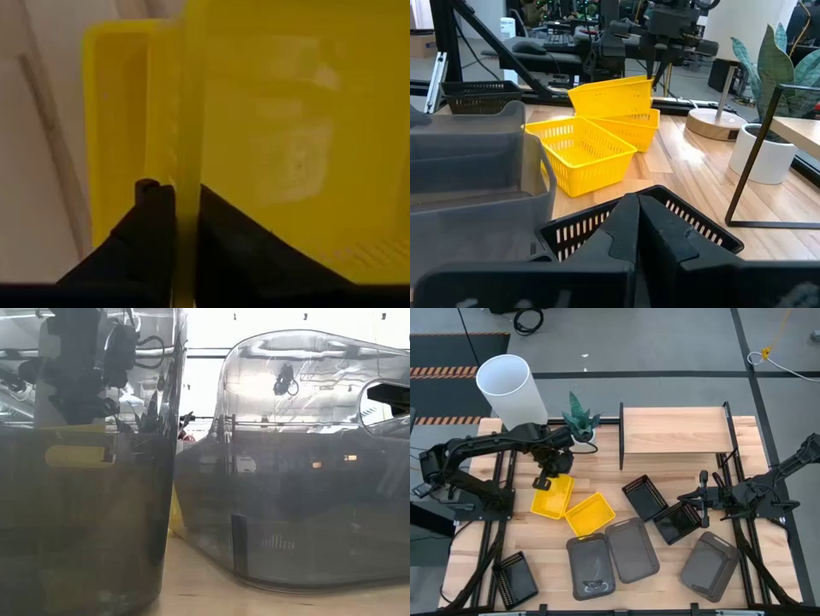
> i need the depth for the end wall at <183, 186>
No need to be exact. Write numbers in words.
eight centimetres
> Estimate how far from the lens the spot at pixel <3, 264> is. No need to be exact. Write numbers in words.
twenty-two centimetres
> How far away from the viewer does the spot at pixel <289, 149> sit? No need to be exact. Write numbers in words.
nineteen centimetres
